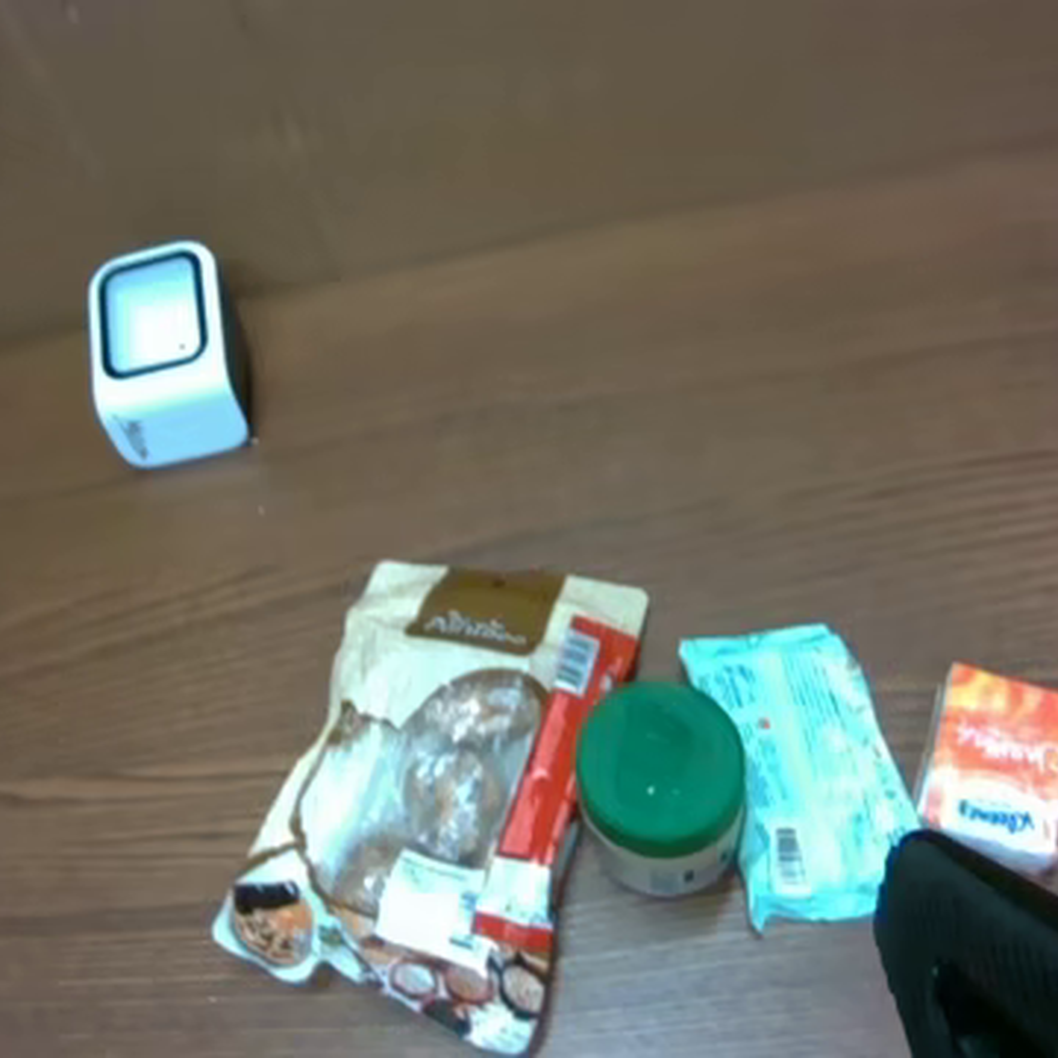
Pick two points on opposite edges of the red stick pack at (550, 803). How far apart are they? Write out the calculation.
Real size ≈ 15.2 cm
Edge pixels: (509, 943), (602, 627)
Apparent size = √((602 - 509)² + (943 - 627)²) = 329 px
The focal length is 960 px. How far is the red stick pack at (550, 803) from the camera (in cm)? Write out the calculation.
Depth = focal length · real size / apparent size = 960 · 15.2 / 329 = 44.4 cm
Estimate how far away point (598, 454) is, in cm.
56.5
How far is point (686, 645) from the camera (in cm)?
46.0
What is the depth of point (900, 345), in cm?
56.2
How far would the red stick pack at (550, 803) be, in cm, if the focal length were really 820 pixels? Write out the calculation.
Depth = focal length · real size / apparent size = 820 · 15.2 / 329 = 37.9 cm
